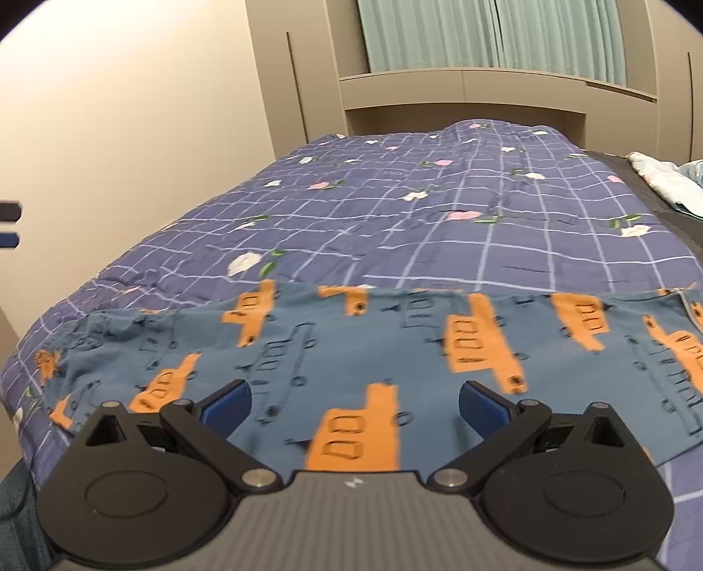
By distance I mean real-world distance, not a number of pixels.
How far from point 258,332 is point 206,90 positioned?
5.869ft

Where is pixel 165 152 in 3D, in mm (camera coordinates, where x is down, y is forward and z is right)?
(-749, 1268, -928)

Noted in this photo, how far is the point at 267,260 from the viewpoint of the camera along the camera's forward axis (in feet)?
1.277

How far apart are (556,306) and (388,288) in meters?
0.142

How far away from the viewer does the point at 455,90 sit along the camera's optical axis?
4.562 feet

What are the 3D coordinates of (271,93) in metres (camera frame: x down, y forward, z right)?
(-1.369, 1.733, -0.540)

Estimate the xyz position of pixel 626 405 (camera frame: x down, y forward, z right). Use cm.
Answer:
(6.1, 14.1, 16.7)

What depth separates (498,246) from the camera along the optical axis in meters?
0.310

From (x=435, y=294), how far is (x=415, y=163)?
578mm

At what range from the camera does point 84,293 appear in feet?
1.469

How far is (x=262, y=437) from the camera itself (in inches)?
6.66

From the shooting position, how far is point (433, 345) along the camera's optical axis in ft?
0.714

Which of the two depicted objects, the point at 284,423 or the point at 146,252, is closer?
the point at 284,423

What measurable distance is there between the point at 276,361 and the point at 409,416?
0.109m

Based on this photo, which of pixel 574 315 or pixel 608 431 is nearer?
pixel 608 431

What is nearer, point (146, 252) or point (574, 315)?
point (574, 315)

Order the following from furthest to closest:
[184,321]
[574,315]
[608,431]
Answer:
1. [184,321]
2. [574,315]
3. [608,431]

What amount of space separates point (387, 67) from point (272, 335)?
2268 mm

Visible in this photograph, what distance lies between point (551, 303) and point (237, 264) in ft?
1.162

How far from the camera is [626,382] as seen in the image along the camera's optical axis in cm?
15.5

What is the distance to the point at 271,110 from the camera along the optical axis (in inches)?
71.13

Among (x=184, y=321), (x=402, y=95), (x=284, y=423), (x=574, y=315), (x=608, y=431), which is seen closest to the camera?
(x=608, y=431)

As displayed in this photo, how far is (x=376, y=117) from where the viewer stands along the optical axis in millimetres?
1763
